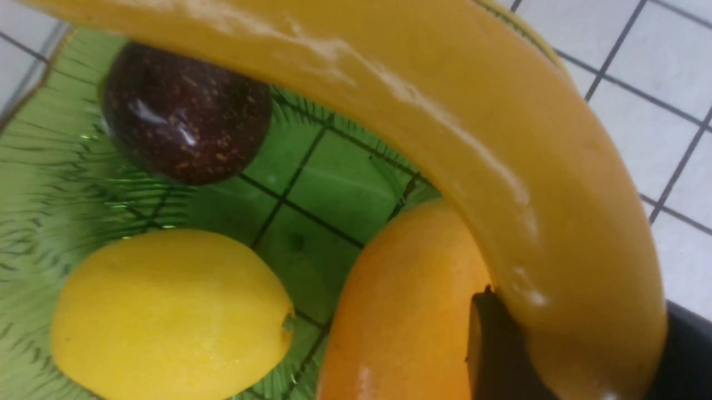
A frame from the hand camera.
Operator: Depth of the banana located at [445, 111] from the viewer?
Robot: 3.1 inches.
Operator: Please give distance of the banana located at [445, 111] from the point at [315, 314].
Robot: 6.6 inches.
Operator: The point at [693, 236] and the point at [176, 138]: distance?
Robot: 8.6 inches.
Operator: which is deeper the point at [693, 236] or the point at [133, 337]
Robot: The point at [693, 236].
